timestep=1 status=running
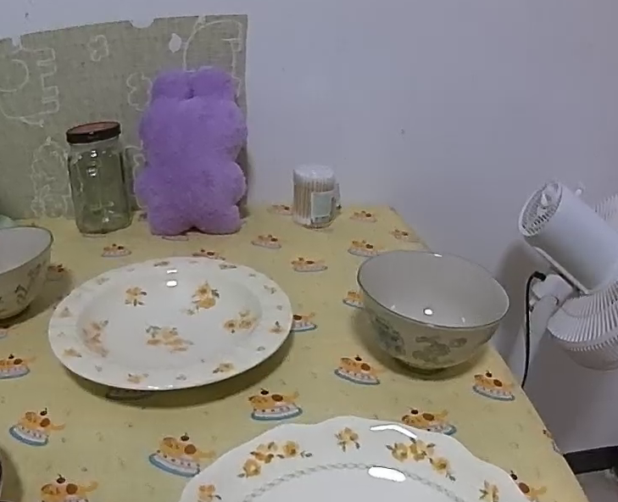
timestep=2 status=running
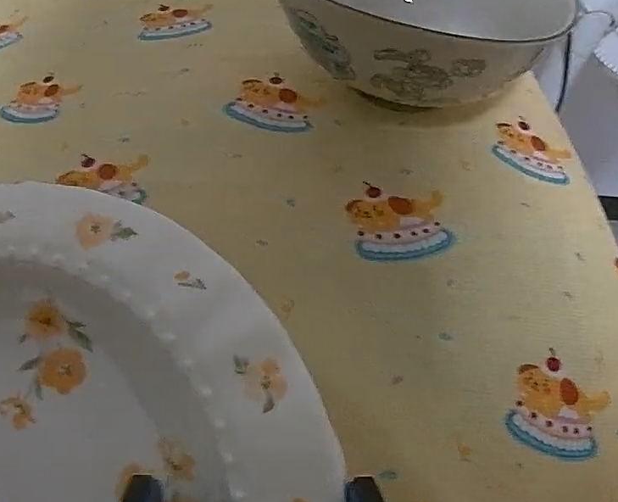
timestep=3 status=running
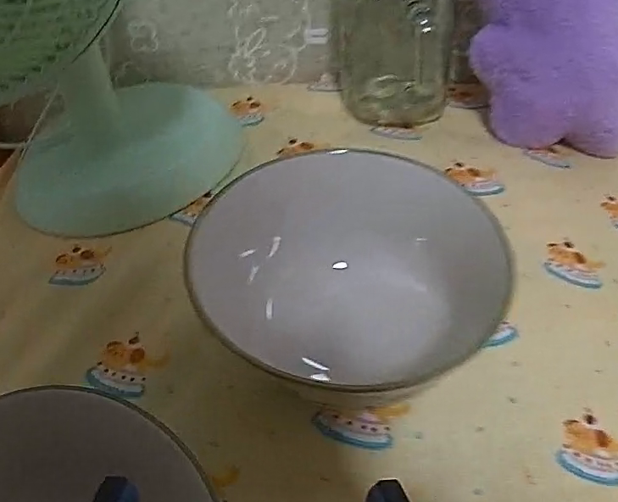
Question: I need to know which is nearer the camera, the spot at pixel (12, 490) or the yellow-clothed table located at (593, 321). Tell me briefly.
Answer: The spot at pixel (12, 490).

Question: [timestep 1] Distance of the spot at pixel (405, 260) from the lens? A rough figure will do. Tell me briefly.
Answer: Around 0.47 m.

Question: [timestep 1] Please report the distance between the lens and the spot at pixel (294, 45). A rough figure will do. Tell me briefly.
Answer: I'd say 0.69 m.

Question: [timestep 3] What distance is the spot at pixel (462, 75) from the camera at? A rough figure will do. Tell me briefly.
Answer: The camera is 0.43 m from the spot at pixel (462, 75).

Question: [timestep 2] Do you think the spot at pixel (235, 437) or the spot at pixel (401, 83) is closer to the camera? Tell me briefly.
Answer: The nearer one is the spot at pixel (235, 437).

